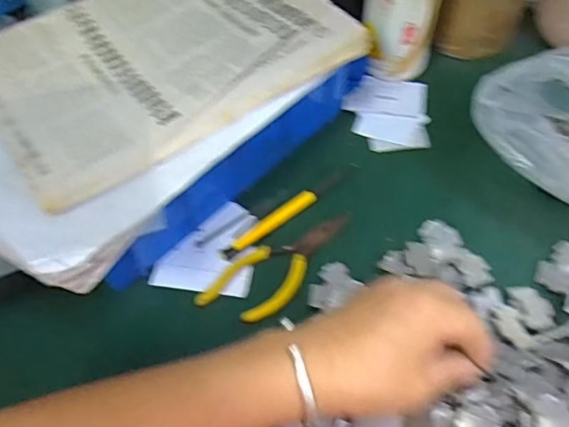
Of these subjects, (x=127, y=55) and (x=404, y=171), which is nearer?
(x=127, y=55)

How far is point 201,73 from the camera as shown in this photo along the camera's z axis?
0.40m

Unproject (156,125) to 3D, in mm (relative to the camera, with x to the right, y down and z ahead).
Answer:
(-92, -63, 374)

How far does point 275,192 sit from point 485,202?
183 millimetres

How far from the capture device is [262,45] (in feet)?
1.34

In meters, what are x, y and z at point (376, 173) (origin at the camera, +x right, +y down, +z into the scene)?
(0.083, -0.036, 0.466)

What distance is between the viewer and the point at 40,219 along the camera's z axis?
0.33 metres

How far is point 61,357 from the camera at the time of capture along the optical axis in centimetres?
40.5

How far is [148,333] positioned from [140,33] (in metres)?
0.24

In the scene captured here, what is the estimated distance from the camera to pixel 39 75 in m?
0.40

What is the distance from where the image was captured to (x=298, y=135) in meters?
0.47

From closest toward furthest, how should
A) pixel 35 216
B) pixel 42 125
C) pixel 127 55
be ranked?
pixel 35 216 < pixel 42 125 < pixel 127 55

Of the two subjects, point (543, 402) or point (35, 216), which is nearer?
point (543, 402)

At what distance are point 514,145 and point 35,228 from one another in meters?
0.33

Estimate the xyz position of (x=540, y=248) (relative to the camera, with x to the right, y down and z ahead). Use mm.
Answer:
(208, 28, 422)

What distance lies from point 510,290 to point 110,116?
0.33m

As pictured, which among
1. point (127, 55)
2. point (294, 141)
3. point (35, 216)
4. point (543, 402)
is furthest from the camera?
point (294, 141)

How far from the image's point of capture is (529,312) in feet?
1.26

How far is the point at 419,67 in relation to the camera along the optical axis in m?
0.52

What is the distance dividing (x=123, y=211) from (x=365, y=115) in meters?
0.26

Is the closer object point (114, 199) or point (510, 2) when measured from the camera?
point (114, 199)

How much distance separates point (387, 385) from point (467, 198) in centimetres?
23.9

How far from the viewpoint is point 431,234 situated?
1.385 ft
